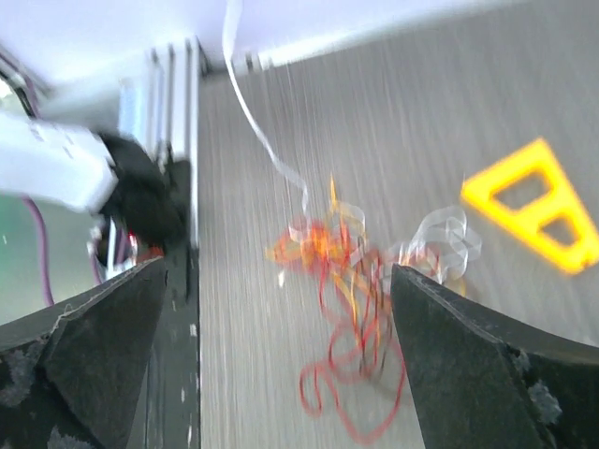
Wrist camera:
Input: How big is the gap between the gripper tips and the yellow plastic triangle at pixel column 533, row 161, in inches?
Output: 15.1 inches
